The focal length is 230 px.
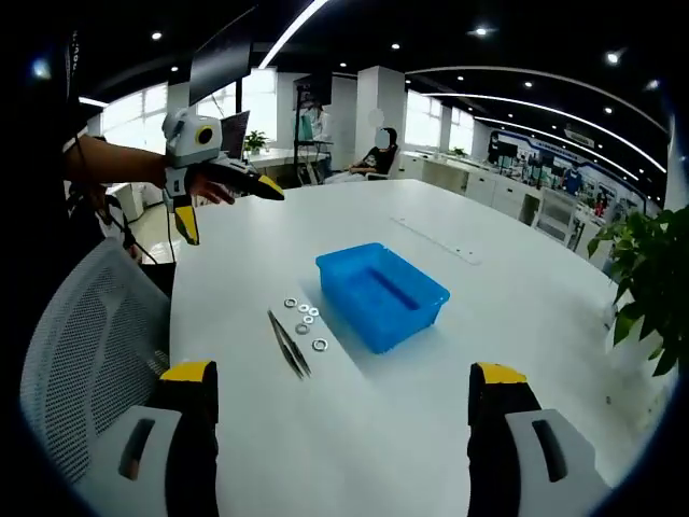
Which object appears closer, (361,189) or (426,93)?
(361,189)

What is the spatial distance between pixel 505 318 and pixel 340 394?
0.960 feet

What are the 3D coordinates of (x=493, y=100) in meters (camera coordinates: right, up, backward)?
(3.623, 4.009, -3.634)

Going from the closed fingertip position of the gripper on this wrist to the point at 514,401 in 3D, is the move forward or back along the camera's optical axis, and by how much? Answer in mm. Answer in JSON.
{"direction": "back", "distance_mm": 66}

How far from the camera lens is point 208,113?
287.8 cm

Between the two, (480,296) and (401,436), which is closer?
(401,436)

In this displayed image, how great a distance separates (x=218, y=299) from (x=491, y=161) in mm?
5348

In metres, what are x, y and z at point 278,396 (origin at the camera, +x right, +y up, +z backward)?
(-0.072, -0.140, -0.202)

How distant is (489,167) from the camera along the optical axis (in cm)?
353.7

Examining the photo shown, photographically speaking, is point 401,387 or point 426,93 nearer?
point 401,387

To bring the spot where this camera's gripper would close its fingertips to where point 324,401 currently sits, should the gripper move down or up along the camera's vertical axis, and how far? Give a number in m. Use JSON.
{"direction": "down", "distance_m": 0.080}

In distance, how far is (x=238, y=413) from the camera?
0.582ft

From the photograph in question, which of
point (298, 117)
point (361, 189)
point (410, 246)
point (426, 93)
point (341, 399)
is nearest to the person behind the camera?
point (341, 399)

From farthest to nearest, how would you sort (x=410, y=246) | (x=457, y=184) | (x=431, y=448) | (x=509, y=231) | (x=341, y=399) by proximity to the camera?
(x=457, y=184) → (x=509, y=231) → (x=410, y=246) → (x=341, y=399) → (x=431, y=448)

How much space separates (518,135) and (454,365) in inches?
266.53

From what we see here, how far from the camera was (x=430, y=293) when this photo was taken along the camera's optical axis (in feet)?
1.003

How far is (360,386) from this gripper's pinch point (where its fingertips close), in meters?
0.120

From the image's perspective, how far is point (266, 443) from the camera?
15.5 centimetres

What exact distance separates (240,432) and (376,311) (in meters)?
0.237

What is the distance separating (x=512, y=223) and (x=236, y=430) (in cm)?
103.8

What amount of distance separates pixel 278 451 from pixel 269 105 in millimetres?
4714

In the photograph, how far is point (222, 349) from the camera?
24.5 centimetres

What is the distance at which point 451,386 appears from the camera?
0.216 meters

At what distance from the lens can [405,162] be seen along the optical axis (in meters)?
3.346

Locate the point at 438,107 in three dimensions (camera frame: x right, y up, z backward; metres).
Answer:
(2.343, 3.974, -4.450)

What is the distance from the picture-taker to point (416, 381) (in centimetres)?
22.5

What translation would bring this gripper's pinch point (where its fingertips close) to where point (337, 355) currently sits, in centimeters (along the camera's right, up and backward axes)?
(-1.5, -4.9, -13.0)
